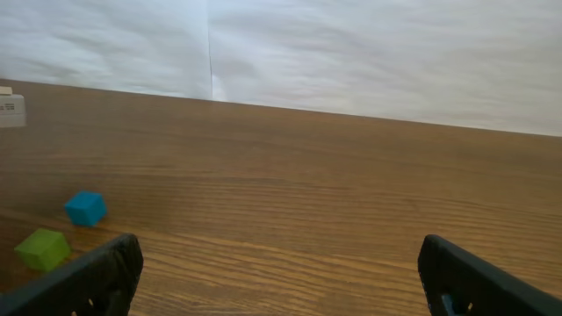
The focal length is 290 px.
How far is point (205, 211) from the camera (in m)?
0.35
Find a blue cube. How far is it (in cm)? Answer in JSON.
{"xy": [84, 208], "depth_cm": 31.3}
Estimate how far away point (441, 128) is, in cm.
59.1
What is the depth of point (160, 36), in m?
0.59
